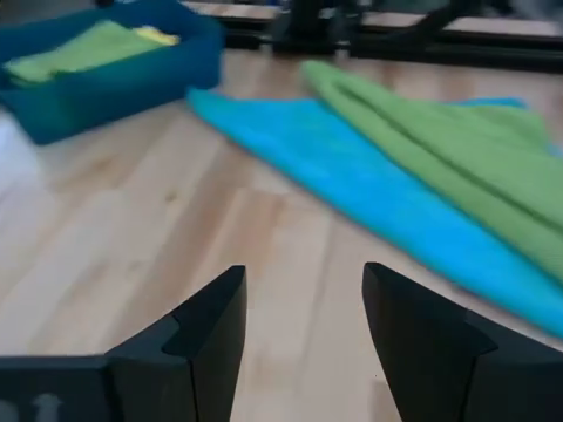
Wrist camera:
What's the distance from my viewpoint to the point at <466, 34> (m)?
0.540 m

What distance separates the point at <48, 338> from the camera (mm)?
244 mm

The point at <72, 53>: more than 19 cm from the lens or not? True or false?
True

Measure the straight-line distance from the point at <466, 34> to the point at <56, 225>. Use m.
0.567 m

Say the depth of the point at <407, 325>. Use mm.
78 mm

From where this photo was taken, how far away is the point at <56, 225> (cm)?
31.6 cm

